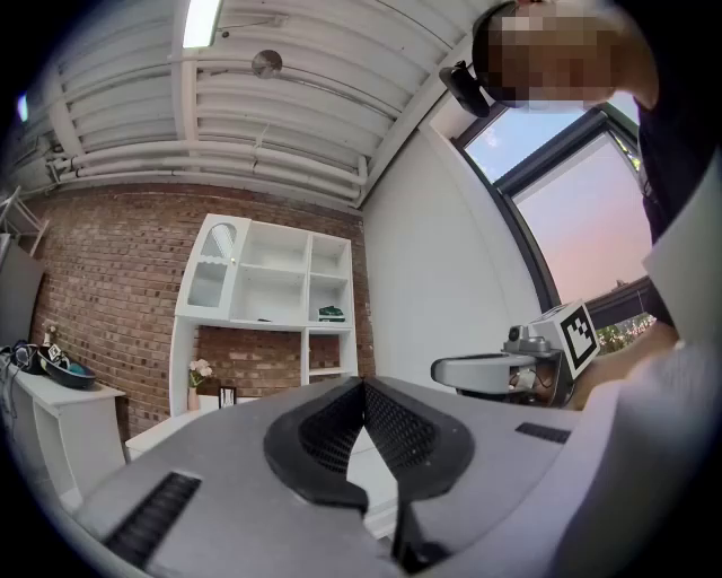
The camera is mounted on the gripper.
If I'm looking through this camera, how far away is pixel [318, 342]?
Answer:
1252 mm
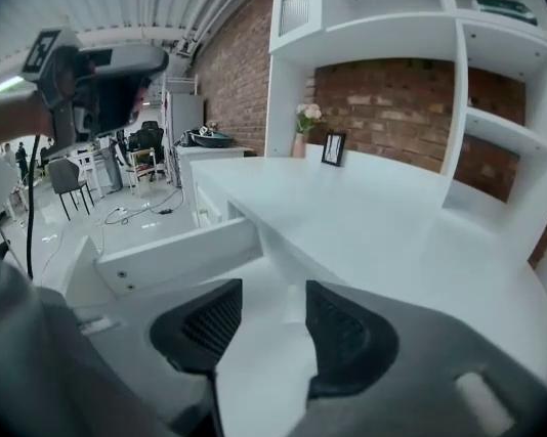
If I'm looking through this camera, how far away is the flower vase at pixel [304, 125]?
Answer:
731 mm
